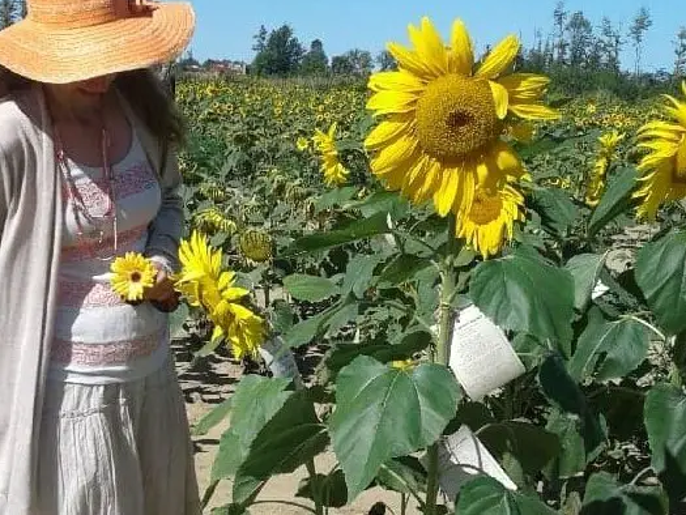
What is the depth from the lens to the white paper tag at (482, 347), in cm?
124.7
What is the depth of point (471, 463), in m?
1.353
